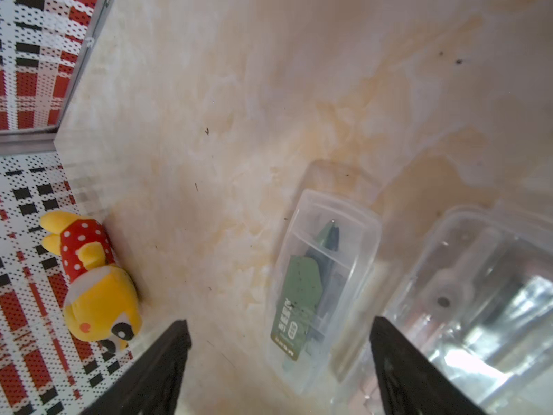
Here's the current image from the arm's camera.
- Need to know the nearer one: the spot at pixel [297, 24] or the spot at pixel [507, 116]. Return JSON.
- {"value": "spot at pixel [507, 116]"}
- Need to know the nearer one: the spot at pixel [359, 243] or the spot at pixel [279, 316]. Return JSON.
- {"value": "spot at pixel [359, 243]"}
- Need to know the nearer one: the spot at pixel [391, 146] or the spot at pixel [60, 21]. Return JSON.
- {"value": "spot at pixel [391, 146]"}
